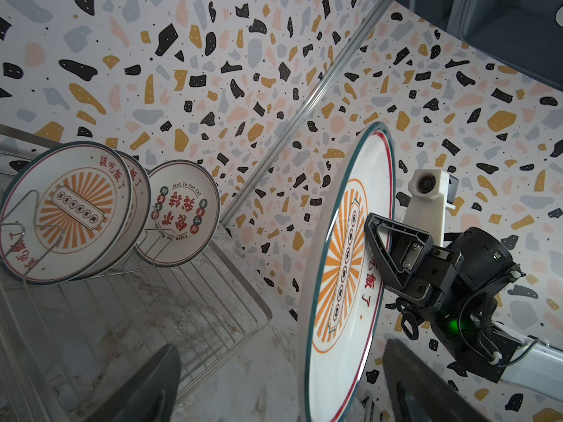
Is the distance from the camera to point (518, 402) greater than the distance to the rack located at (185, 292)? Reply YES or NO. YES
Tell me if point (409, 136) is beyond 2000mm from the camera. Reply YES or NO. NO
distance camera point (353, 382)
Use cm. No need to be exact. approx. 20cm
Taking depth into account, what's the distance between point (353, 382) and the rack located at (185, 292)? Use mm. approx. 368mm
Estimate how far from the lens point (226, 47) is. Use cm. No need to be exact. approx. 56cm
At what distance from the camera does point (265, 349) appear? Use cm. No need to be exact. approx. 50cm
